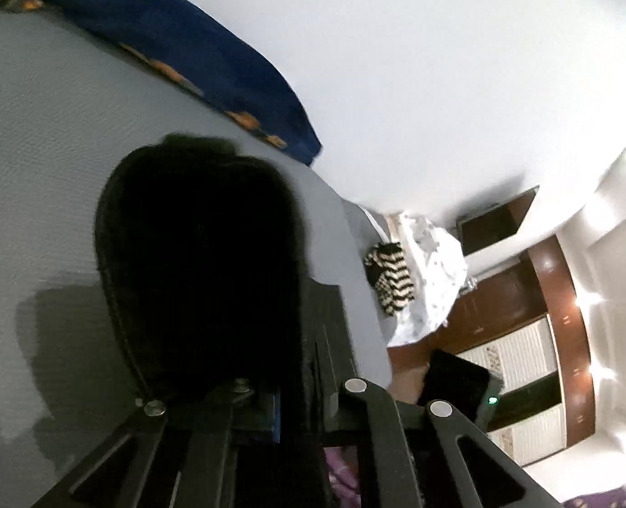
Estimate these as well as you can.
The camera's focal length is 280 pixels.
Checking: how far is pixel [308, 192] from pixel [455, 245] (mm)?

roughly 1143 mm

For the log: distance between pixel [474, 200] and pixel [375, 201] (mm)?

Straight line: 702 mm.

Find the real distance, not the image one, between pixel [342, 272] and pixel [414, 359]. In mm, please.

Roughly 3152 mm.

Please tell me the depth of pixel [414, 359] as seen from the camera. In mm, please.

It's about 3221 mm away.

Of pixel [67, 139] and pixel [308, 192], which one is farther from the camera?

Pixel [308, 192] is farther.

